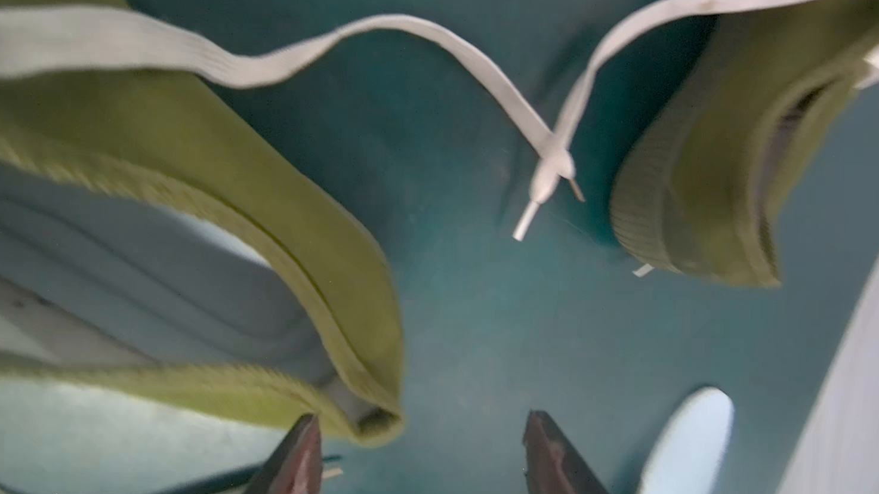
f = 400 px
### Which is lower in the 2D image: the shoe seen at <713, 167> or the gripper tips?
the gripper tips

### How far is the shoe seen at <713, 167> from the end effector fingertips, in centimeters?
18.5 cm

